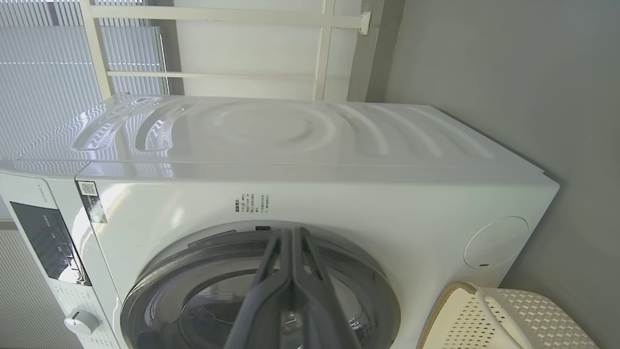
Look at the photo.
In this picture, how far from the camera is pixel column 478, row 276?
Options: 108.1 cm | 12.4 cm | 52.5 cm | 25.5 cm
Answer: 52.5 cm
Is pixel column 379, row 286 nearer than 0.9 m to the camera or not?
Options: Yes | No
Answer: Yes
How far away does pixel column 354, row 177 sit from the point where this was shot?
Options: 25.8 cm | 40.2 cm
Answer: 40.2 cm
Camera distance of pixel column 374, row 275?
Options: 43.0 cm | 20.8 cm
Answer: 43.0 cm
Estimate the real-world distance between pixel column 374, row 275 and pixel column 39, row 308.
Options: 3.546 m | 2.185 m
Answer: 2.185 m
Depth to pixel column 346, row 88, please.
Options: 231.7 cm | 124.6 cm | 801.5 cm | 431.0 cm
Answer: 124.6 cm
